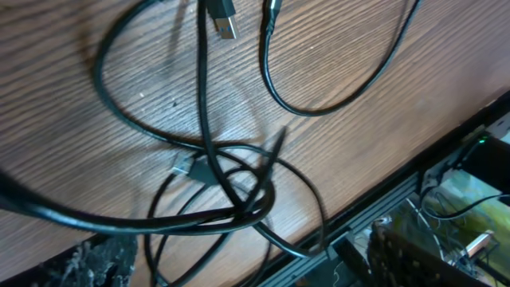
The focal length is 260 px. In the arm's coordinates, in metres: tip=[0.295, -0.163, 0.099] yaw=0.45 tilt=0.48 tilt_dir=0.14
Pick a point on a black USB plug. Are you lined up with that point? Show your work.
Black USB plug: at (225, 17)
Spot straight below the gripper: (183, 109)
Gap right in the picture: about 0.031 m
Gap up in the picture: about 0.057 m
Picture right, in the arm's axes = (cos(yaw), sin(yaw)) = (cos(0.45), sin(0.45)) = (0.900, 0.435)
Picture up, in the arm's axes = (-sin(yaw), cos(yaw)) = (-0.435, 0.900)
Move = gap right * picture right + gap up * picture up = 0.031 * (0.900, 0.435) + 0.057 * (-0.435, 0.900) = (0.003, 0.065) m
New position = tip + move = (0.295, -0.163) + (0.003, 0.065) = (0.298, -0.098) m
Length of the move = sqrt(0.003^2 + 0.065^2) = 0.065 m
Lined up (within 0.02 m)? 0.065 >= 0.02, so no
